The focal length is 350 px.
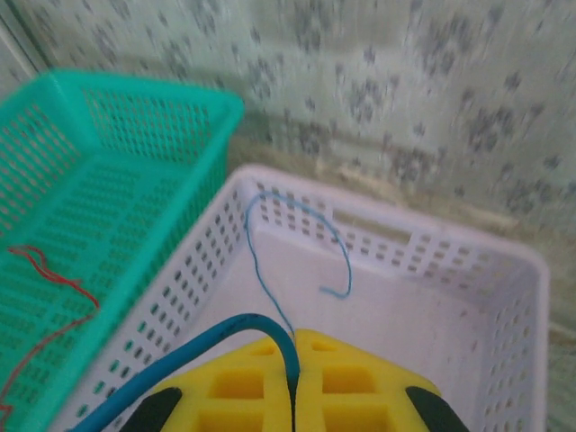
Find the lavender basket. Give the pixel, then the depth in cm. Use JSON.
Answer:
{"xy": [396, 224], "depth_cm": 28.5}

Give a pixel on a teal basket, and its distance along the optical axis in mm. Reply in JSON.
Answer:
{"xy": [135, 99], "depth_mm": 386}

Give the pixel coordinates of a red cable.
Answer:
(49, 274)

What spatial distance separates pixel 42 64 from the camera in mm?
515

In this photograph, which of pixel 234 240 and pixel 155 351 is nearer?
pixel 155 351

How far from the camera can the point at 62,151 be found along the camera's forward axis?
0.42m

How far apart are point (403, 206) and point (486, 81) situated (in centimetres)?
14.8

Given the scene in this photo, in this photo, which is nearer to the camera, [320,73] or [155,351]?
[155,351]

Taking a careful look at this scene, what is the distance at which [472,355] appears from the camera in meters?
0.28

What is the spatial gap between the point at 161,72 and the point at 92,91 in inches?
3.42

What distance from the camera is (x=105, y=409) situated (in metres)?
0.06

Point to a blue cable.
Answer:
(261, 280)

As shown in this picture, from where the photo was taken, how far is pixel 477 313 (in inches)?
11.92

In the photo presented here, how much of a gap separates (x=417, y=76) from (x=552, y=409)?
283 millimetres

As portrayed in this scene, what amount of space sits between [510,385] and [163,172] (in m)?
0.40

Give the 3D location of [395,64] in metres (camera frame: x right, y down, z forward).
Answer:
(0.093, -0.133, 0.305)

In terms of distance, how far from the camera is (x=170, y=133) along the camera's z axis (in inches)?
15.81

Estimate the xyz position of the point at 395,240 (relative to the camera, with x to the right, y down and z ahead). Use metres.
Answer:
(0.092, 0.021, 0.305)

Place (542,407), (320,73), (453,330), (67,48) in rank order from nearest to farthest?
1. (542,407)
2. (453,330)
3. (320,73)
4. (67,48)

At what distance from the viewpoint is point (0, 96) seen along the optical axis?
1.640 feet

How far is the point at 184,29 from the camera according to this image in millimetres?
376
